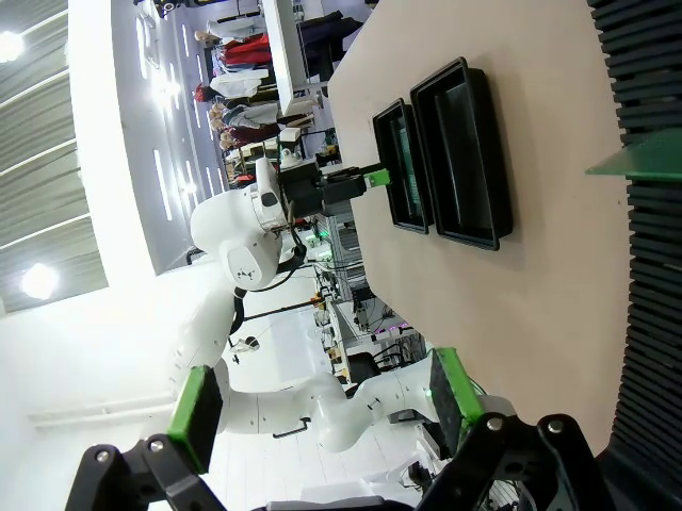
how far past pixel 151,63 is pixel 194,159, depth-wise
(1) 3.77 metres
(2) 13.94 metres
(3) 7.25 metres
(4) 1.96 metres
4

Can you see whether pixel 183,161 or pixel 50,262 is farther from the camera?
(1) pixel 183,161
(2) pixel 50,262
1

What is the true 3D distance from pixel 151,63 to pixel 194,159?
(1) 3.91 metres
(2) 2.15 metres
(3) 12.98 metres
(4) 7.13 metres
2

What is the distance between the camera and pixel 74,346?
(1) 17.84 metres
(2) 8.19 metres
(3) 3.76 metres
3

